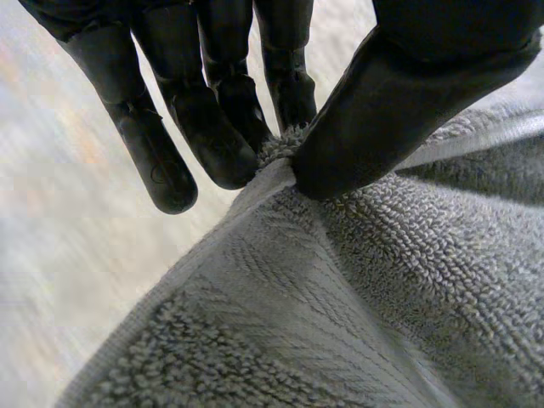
true distance the spot at pixel <74, 203> to the spot at pixel <74, 328> (cm): 16.7
the spot at pixel <49, 142> to the spot at pixel <38, 66> straight line (cm): 10.2
depth to the spot at pixel <30, 199> (cm): 43.9
measured depth of the spot at pixel <49, 142> (cm): 44.9
lens-to-spot at pixel <17, 127> distance (cm): 43.9
depth at the spot at pixel <38, 66> (cm): 44.5
